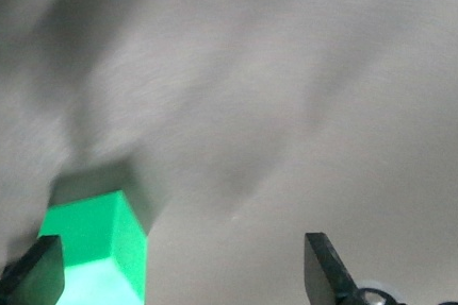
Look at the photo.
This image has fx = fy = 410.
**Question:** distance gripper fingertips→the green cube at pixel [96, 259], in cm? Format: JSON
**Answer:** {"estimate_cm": 3.5}

